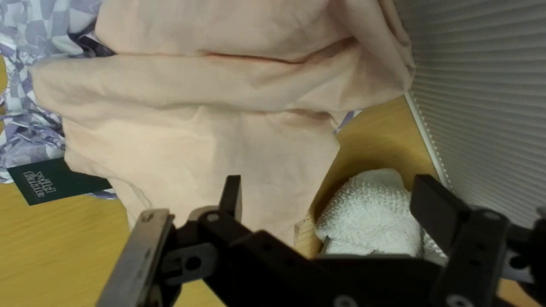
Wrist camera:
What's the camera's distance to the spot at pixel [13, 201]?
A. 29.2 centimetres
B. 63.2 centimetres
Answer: A. 29.2 centimetres
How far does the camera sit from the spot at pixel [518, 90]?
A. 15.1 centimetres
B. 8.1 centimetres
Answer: A. 15.1 centimetres
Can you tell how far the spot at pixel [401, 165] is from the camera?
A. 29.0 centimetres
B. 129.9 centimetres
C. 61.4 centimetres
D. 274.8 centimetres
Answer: A. 29.0 centimetres
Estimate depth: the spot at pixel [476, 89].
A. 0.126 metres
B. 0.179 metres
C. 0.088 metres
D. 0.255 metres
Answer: B. 0.179 metres
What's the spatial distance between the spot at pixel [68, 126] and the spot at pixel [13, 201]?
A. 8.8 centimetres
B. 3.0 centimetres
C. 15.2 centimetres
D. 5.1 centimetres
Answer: C. 15.2 centimetres
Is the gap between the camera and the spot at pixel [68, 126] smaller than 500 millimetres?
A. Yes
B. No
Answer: A. Yes
